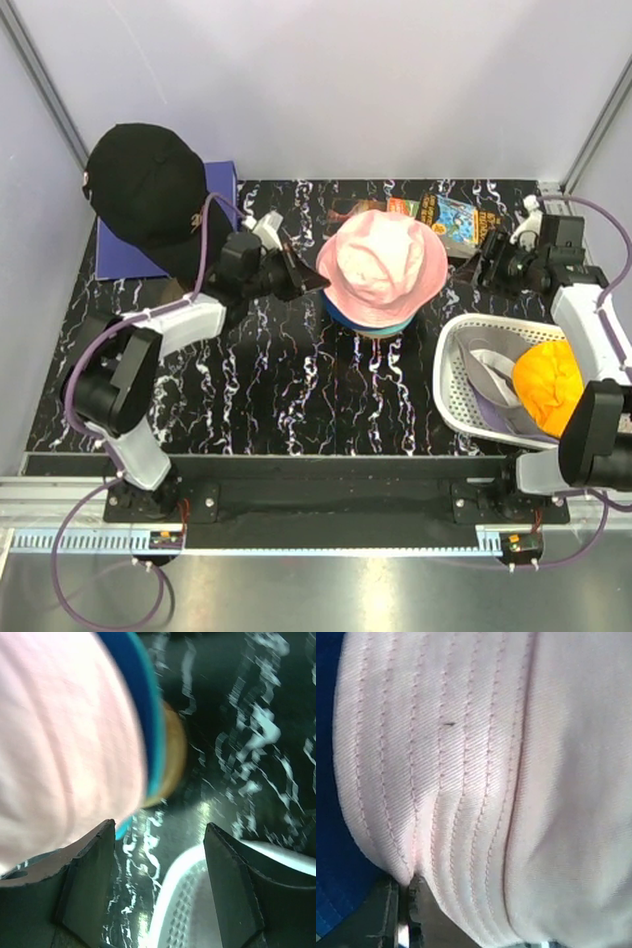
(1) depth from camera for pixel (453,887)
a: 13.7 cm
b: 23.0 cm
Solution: a
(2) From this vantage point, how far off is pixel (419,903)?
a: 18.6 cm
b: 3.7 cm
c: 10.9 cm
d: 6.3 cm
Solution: c
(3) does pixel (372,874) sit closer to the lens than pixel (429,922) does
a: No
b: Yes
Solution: a
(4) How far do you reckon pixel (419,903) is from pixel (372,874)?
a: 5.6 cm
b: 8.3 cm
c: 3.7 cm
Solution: c
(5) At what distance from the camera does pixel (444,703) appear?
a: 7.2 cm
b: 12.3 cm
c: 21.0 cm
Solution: b
